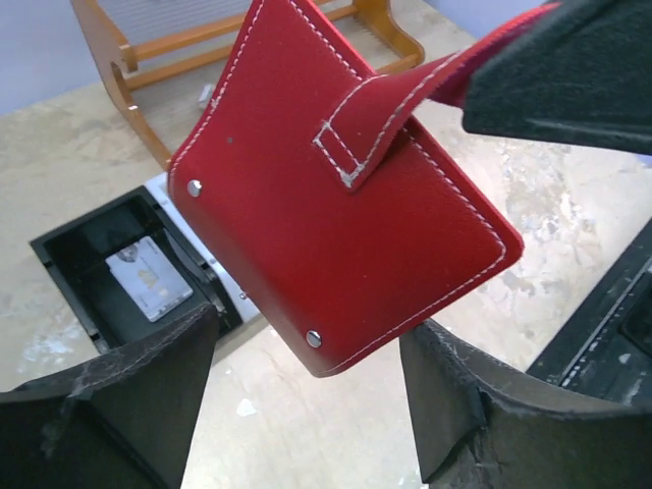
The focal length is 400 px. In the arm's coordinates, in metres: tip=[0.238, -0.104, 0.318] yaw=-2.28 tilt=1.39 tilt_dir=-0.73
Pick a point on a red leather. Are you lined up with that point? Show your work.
Red leather: pixel (333, 208)
Spot straight below the gripper: (309, 314)
Offset right in the picture ≈ 0.003 m
Offset up in the picture ≈ 0.012 m
Picture right, in the arm's axes = (cos(yaw), sin(yaw)) = (cos(-2.28), sin(-2.28)) = (-0.651, -0.759)
Picture up, in the arm's axes = (-sin(yaw), cos(yaw)) = (0.759, -0.651)
Move = offset right × picture right + offset up × picture up = 0.003 × (-0.651, -0.759) + 0.012 × (0.759, -0.651) = (0.007, -0.010) m
Goal = tip + move = (0.238, -0.104) + (0.007, -0.010) = (0.245, -0.114) m
Distance to move = √(0.007² + (-0.010)²) = 0.012 m
Lined up (within 0.02 m)? 0.012 < 0.02, so yes
